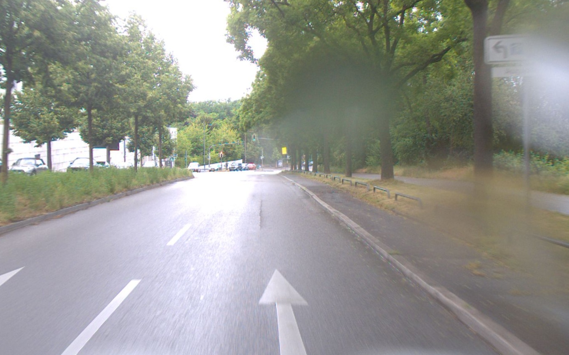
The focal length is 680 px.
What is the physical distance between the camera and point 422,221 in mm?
13837

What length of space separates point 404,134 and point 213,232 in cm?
3578

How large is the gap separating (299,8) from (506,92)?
1104cm

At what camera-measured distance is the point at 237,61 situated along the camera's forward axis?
23.9 m

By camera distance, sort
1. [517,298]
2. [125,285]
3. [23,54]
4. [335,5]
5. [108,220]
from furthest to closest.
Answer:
[335,5] > [23,54] > [108,220] > [125,285] > [517,298]

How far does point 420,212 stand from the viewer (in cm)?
1445

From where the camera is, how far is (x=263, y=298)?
703 centimetres

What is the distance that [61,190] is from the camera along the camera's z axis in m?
19.3

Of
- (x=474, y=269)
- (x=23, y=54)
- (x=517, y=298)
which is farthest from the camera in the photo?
(x=23, y=54)

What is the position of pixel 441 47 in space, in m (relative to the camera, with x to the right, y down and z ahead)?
(6.30, -4.98, 27.30)

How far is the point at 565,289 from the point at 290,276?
3.01m

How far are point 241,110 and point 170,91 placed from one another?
38783 millimetres

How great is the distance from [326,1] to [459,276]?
18.1 metres

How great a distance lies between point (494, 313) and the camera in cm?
607

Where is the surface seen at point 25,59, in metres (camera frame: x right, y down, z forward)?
(-6.16, -2.66, 15.90)

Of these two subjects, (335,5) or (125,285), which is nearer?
(125,285)

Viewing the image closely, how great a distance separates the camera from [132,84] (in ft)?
86.5

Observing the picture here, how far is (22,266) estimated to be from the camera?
8928mm

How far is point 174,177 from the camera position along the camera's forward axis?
3740 centimetres

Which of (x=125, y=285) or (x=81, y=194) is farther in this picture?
(x=81, y=194)

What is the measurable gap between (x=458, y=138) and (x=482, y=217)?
24611mm

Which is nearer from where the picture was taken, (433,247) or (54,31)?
(433,247)

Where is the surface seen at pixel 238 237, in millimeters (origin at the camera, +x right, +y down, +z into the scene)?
(-802, 986, 11860)
